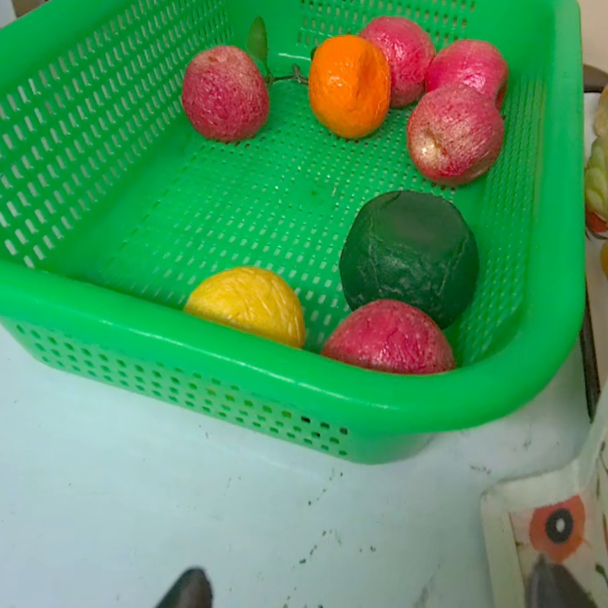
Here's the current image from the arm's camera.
### The pink-red fruit near x=227, y=97 remains still. In the picture, must the yellow fruit near x=244, y=297 travel down or up to get to it?
up

### How does the yellow fruit near x=244, y=297 compare with the pink-red fruit near x=227, y=97 in distance from the camera? Answer farther or closer.
closer

### Is the 7 centimeters finger gap too small to fit the pink-red fruit near x=227, y=97?
nope

